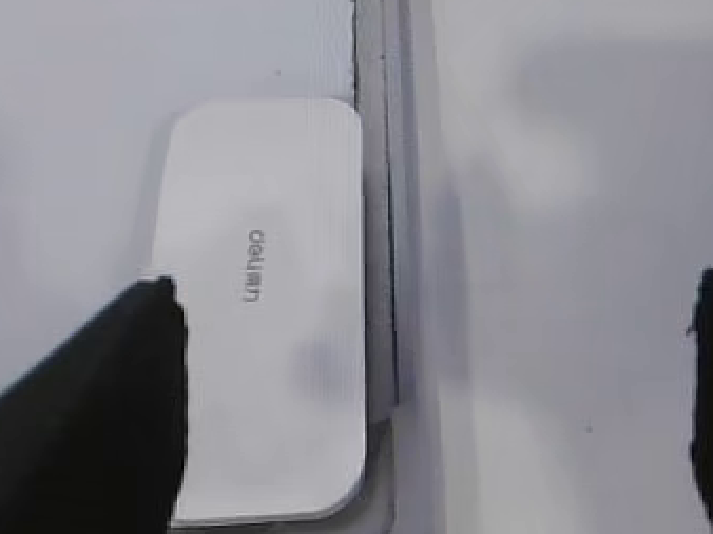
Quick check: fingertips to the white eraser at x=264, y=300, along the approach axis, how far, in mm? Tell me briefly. 141 millimeters along the approach axis.
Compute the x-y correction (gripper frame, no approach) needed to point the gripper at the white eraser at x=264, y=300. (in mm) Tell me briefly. The gripper should go 45 millimeters left and 89 millimeters down.
